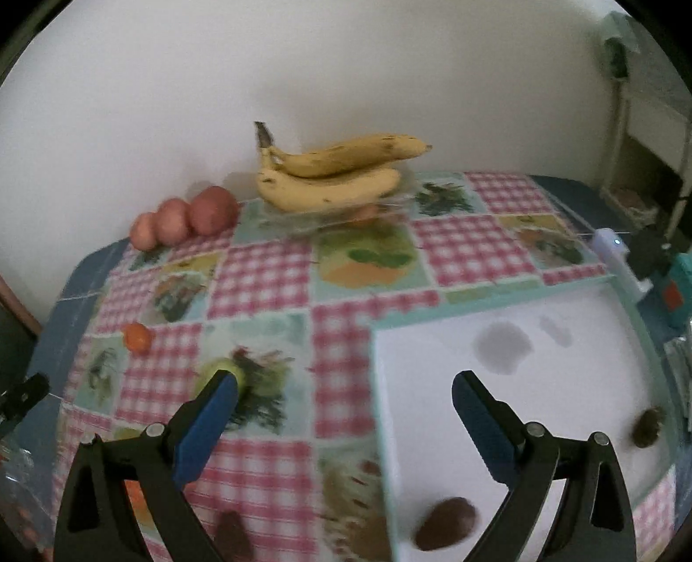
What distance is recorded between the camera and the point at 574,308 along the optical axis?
0.209 metres

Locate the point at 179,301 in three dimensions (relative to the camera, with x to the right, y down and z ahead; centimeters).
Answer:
(-21.0, 2.4, 29.4)

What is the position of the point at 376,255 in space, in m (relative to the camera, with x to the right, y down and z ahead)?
(0.033, -0.028, 0.295)

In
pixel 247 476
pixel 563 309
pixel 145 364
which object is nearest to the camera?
pixel 247 476

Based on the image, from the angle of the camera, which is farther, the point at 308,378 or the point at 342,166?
the point at 342,166

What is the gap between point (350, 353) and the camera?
0.741ft

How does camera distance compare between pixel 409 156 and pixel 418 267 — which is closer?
pixel 418 267

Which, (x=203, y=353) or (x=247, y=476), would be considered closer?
(x=247, y=476)

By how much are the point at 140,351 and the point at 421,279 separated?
325 millimetres

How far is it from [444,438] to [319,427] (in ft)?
0.317

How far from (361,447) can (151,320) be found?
293 millimetres

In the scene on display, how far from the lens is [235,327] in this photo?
257 mm

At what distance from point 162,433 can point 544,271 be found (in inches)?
13.17

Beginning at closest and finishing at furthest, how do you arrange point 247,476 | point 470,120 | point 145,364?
1. point 247,476
2. point 145,364
3. point 470,120

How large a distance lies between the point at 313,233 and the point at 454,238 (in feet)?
0.575

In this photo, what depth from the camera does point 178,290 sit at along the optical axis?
0.307 metres

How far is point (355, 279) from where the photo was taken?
27.4 centimetres

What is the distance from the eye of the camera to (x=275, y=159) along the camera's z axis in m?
0.299

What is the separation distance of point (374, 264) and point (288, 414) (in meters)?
0.173

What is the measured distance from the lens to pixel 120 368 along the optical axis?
24.1cm

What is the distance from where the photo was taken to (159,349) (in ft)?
0.832

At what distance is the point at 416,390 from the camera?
192mm

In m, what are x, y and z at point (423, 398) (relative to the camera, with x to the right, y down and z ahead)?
(0.060, 0.089, 0.187)
